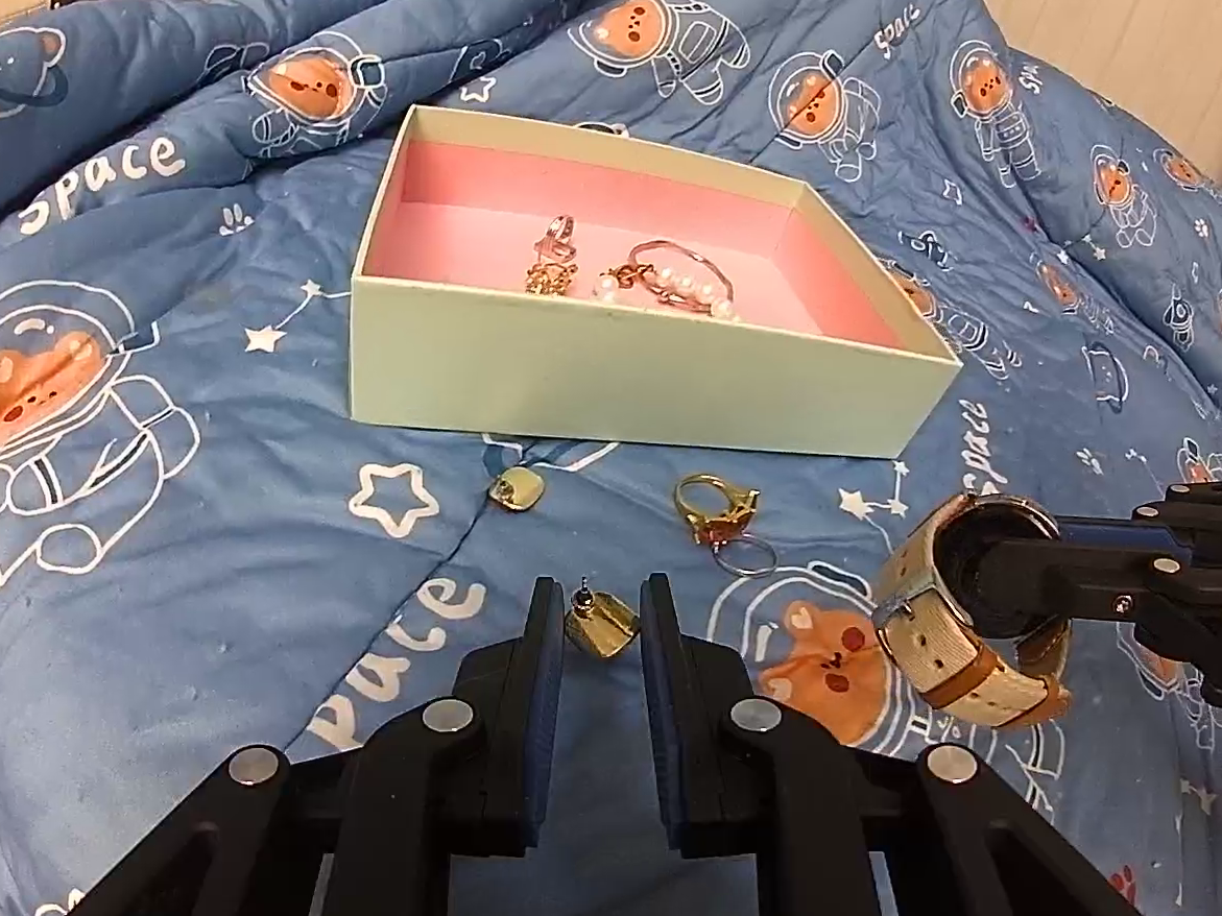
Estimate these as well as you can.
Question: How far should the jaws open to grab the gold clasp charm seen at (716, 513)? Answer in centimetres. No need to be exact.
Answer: 2cm

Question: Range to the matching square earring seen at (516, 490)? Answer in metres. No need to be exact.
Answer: 0.17m

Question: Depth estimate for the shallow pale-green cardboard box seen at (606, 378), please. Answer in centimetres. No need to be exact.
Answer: 18cm

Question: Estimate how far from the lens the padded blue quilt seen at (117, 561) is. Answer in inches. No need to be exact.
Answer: 4in

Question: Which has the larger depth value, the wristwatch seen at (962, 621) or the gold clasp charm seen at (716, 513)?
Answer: the gold clasp charm

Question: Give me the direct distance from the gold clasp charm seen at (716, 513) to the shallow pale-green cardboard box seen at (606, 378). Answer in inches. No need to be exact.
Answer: 2in

